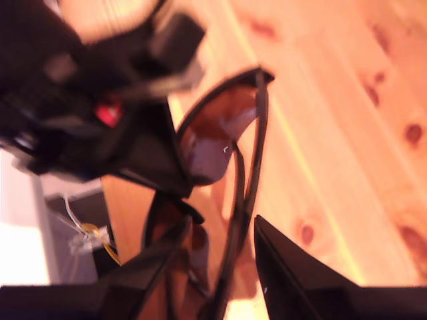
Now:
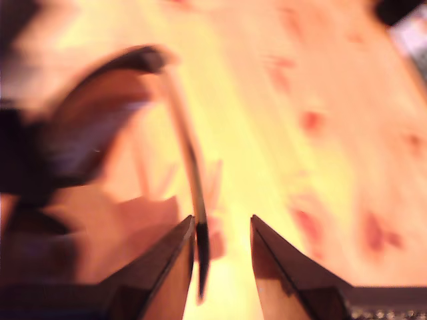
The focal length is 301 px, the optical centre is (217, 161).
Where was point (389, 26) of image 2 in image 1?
out of view
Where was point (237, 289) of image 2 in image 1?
hidden
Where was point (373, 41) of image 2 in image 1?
out of view
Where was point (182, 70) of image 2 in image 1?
[279, 95]
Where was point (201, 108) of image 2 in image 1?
[297, 127]
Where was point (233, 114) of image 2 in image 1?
[330, 131]
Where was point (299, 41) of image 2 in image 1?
[397, 55]
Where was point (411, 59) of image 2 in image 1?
out of view
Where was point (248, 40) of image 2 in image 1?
[342, 61]
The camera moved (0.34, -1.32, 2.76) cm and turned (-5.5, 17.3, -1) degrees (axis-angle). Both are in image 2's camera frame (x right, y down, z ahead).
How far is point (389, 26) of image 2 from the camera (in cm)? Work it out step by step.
Match in image 1: out of view, so can't triangulate
Depth by eye ≈ 39.1 cm
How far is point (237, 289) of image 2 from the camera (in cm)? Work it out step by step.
Match in image 1: hidden, so can't triangulate
Depth by eye ≈ 24.3 cm
